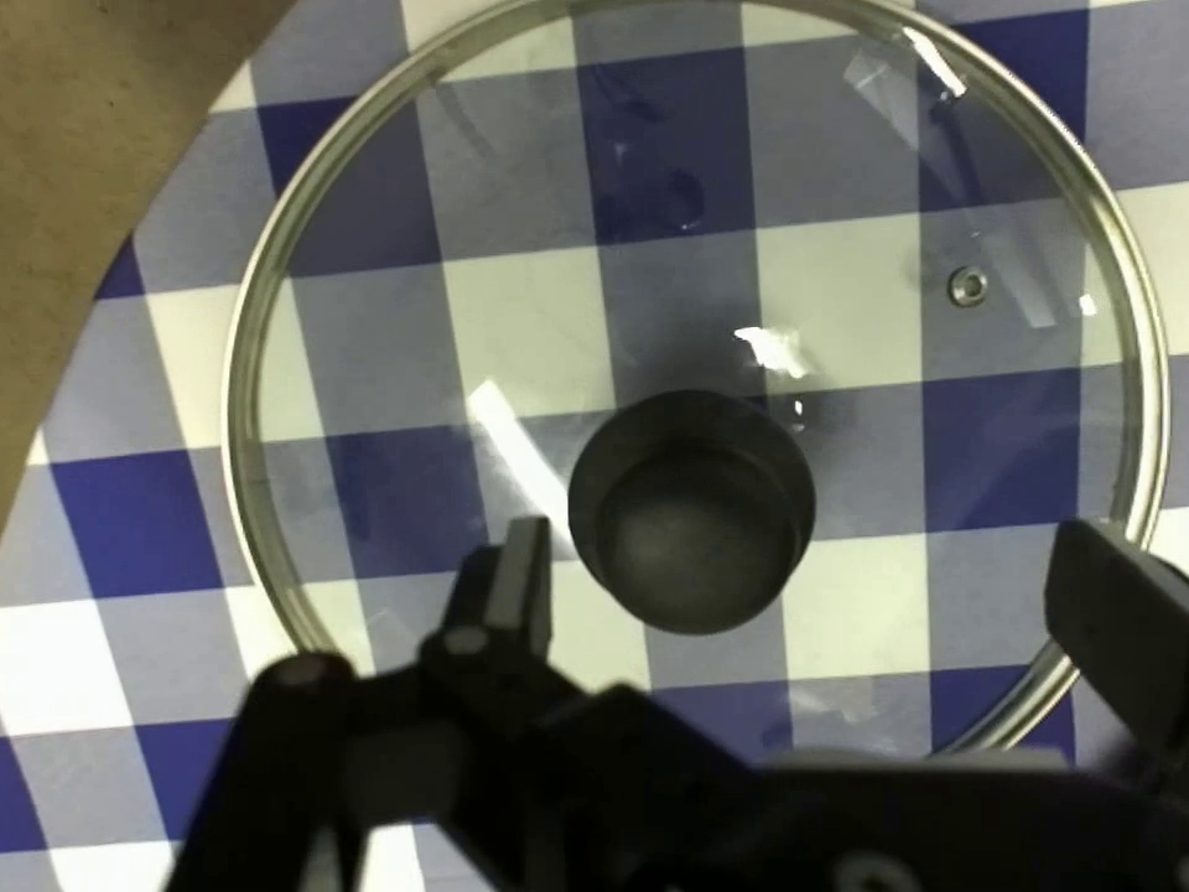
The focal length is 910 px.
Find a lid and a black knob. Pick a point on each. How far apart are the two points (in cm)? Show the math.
Lid: at (685, 160), depth ≈ 22.2 cm
Black knob: at (692, 519), depth ≈ 18.5 cm
Difference across the image ≈ 8.5 cm
Depth difference = 22.2 - 18.5 = 3.7 cm
Straight-line distance = √(difference across the image² + depth difference²) = √(8.5² + 3.7²) = 9.3 cm
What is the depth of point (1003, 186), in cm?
21.9
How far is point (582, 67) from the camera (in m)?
0.217
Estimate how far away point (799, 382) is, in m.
0.236
